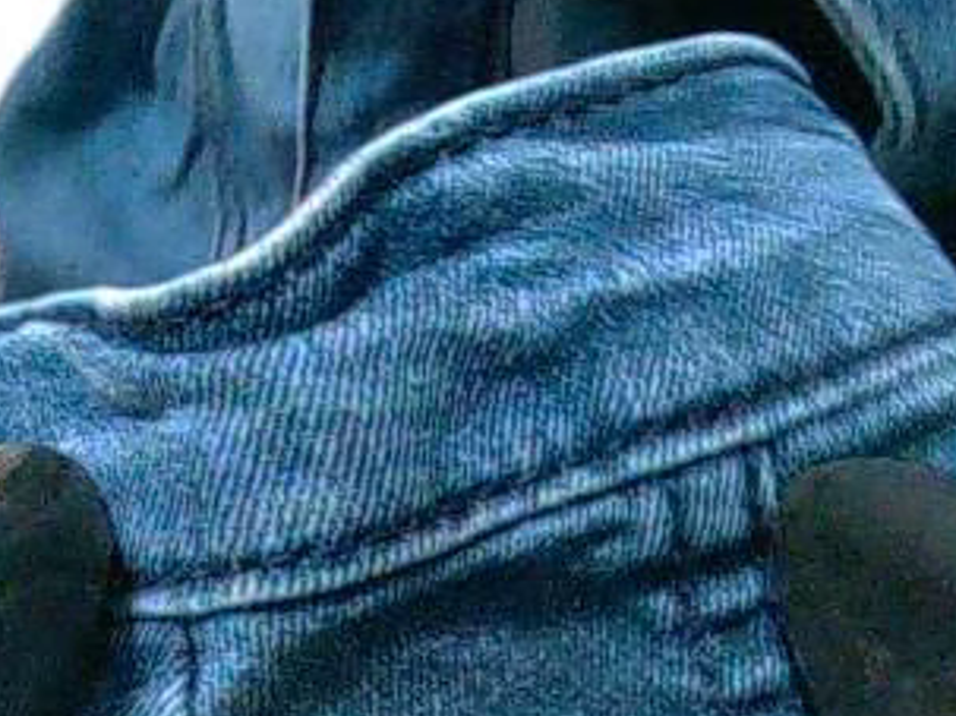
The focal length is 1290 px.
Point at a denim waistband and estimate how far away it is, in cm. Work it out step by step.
Position in the image: (575, 260)
Edges: (350, 162), (452, 546)
Span in the image = sqrt((452 - 350)^2 + (546 - 162)^2) = 397 px
Physical span: about 3.4 cm
Distance = focal length * physical span / span in the image = 1290 * 3.4 / 397 = 11.0 cm
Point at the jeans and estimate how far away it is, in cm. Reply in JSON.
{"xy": [619, 156], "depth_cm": 11.0}
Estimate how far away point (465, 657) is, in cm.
10.3
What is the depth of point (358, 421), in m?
0.10
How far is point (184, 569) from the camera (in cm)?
10.1
